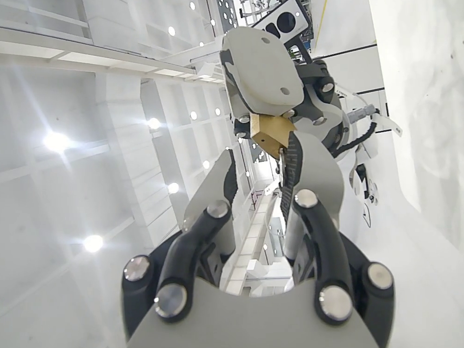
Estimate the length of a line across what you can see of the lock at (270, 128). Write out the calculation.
Actual size ~ 2.9 cm
Edges: (259, 146), (279, 116)
Size in pixels = sqrt((279 - 259)**2 + (146 - 116)**2) = 36 px
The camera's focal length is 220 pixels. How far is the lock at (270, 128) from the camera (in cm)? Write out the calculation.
Depth = focal length * actual size / size in pixels = 220 * 2.9 / 36 = 17.7 cm
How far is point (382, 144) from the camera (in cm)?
241.7
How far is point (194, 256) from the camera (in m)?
0.078
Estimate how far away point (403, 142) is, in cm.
45.2
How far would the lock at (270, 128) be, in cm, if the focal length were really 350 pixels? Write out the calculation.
Depth = focal length * actual size / size in pixels = 350 * 2.9 / 36 = 28.2 cm
